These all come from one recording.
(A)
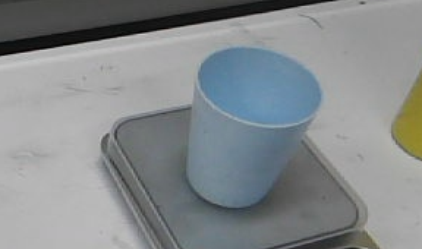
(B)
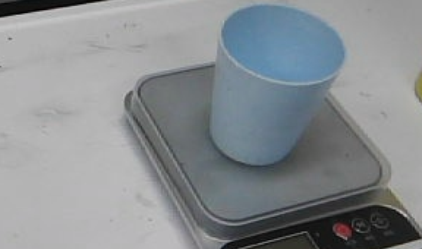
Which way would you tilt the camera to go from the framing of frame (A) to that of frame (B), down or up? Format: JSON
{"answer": "down"}

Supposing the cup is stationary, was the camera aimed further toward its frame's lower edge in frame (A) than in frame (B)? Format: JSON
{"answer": "no"}

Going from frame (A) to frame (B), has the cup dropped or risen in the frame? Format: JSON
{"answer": "risen"}

